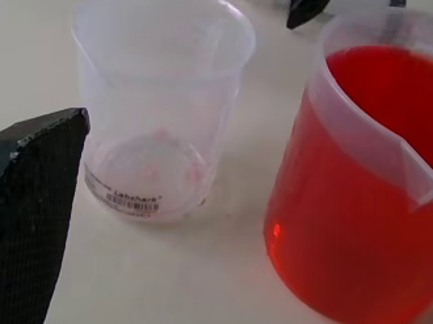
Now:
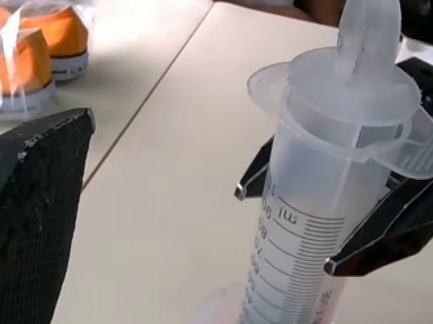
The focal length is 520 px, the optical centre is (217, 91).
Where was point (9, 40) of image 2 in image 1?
out of view
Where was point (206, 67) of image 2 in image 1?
out of view
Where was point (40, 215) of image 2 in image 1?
on the gripper
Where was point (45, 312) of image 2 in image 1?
on the gripper
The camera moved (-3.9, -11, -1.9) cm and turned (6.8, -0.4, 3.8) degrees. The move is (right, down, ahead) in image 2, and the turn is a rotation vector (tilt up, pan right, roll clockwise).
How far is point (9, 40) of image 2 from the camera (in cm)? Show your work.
Same point in image 1: out of view, so can't triangulate
Depth by eye ≈ 45.7 cm
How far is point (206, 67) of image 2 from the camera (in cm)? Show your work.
Same point in image 1: out of view, so can't triangulate
Depth by eye ≈ 59.5 cm
